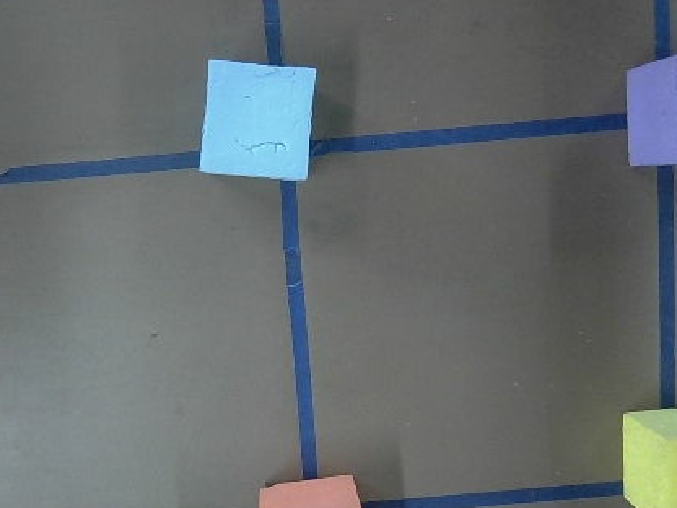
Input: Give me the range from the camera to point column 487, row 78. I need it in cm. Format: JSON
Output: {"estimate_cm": 47.8}
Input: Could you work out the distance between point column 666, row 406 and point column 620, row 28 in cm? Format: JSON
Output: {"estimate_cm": 24.0}
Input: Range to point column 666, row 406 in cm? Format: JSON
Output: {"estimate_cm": 50.3}
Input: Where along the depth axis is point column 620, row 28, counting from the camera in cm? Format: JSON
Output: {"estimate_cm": 48.1}
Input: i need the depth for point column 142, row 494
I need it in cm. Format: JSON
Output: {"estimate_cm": 48.5}
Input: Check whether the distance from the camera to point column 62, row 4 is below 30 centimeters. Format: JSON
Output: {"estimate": false}
